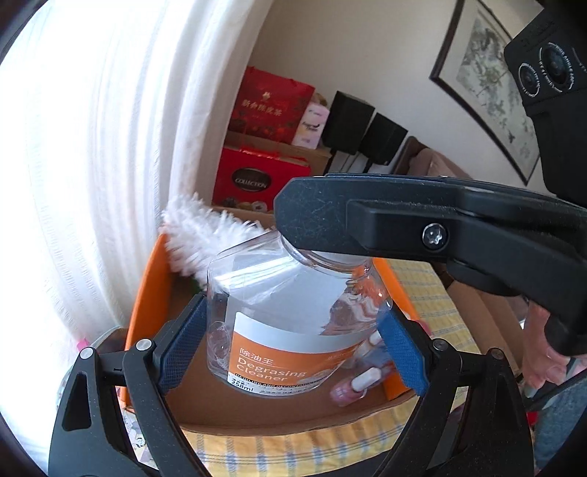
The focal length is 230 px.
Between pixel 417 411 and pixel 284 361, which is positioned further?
pixel 284 361

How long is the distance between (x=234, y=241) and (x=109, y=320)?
1.186ft

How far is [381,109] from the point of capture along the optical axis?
0.955 metres

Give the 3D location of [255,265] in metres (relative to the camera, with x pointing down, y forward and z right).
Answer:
(0.011, 0.083, -0.013)

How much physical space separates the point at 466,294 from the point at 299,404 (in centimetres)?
51.2

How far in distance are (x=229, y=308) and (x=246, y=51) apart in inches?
18.56

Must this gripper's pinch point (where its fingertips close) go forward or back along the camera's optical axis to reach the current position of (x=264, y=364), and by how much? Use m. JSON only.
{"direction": "back", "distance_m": 0.047}

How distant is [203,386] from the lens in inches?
7.27

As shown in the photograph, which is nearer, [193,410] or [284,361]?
[284,361]

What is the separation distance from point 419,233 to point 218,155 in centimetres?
50.0

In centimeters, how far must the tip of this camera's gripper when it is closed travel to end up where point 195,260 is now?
12.6

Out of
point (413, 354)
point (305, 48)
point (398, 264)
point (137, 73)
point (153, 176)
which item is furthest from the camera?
point (305, 48)

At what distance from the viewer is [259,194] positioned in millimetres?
666

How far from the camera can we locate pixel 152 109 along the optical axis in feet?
0.677

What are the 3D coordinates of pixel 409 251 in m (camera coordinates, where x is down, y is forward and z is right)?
(0.003, 0.047, 0.027)

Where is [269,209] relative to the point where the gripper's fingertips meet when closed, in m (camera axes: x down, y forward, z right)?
(-0.121, 0.577, -0.069)

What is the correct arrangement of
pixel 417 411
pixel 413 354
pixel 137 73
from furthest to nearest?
pixel 137 73
pixel 413 354
pixel 417 411

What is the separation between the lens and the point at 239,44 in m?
0.306

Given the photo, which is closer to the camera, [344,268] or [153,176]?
[344,268]

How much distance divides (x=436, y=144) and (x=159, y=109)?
1.412m

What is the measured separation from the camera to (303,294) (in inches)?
3.02

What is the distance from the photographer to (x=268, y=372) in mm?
86

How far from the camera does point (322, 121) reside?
69.5 centimetres

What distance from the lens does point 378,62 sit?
0.800 m

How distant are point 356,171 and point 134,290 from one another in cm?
110.6

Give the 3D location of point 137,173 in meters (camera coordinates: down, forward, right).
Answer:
(-0.086, 0.246, -0.208)

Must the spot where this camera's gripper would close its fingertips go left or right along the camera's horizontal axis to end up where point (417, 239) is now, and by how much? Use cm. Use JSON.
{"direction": "right", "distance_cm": 2.9}
